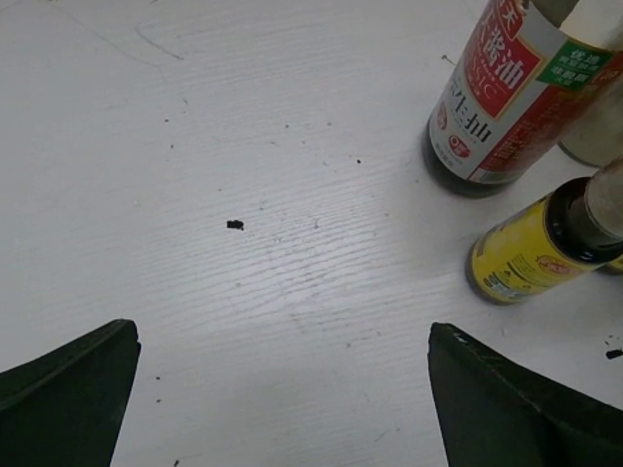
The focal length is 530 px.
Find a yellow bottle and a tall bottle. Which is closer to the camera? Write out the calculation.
Yellow bottle: pixel (584, 223), depth ≈ 19.7 cm
Tall bottle: pixel (575, 15), depth ≈ 17.0 cm
Depths: 17.0 < 19.7
Answer: tall bottle
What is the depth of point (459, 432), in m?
0.12
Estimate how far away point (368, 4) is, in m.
0.35
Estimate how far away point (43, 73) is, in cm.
34.1
